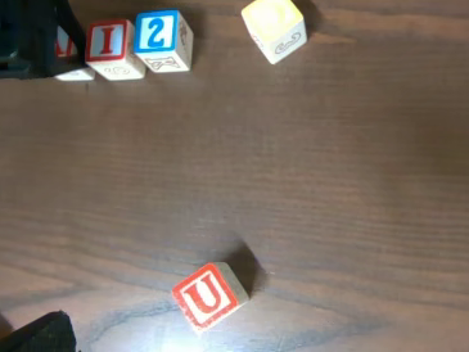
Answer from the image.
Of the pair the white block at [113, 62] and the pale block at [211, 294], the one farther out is the white block.
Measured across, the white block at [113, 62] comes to 1.2 inches.
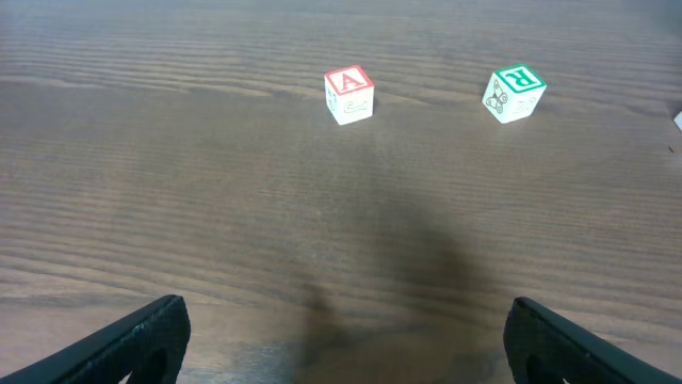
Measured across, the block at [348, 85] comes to 1.5 inches.
